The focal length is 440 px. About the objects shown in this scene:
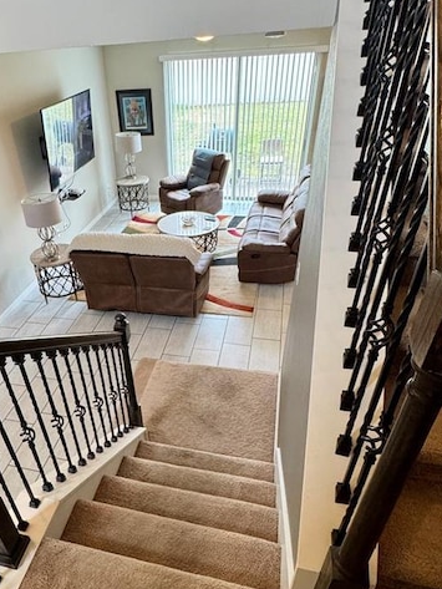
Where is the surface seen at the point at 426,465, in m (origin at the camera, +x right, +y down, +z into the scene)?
(0.51, 0.44, 1.19)

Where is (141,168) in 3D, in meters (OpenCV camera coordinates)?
(-1.52, -2.24, 8.18)

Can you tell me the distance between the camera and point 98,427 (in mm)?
3214

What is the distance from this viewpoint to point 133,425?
2927 mm

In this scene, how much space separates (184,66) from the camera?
7.33 m

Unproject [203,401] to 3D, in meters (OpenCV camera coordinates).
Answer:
(-0.16, 0.87, 3.50)

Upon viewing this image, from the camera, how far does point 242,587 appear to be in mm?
1300

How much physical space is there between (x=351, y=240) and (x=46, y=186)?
5190 mm

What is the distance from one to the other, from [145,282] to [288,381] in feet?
7.72

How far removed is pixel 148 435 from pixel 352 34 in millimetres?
2568

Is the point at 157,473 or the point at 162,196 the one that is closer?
the point at 157,473

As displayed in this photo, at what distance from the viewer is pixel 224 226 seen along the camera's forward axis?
7.15m

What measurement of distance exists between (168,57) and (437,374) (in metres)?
7.59

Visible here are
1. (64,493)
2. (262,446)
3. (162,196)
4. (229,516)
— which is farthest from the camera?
(162,196)

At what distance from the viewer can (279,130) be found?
7.64 meters

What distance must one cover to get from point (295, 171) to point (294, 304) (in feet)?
17.8

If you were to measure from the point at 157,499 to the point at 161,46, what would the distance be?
7023 mm

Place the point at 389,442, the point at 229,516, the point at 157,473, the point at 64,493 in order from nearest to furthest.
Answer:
1. the point at 389,442
2. the point at 64,493
3. the point at 229,516
4. the point at 157,473

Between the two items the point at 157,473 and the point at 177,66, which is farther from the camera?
the point at 177,66

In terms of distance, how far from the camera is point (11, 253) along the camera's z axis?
4918 mm

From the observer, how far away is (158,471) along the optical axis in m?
2.38

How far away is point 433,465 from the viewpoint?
1.19 meters

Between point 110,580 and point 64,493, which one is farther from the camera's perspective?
point 64,493
